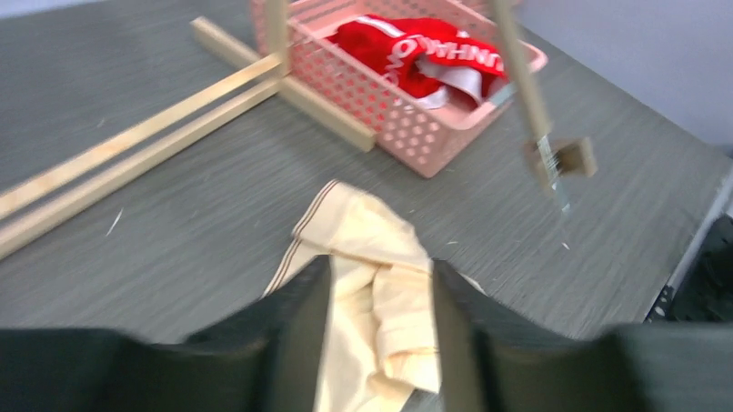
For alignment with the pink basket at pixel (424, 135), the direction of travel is right.
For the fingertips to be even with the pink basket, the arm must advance 0.226 metres.
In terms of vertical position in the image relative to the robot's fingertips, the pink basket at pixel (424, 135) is further up.
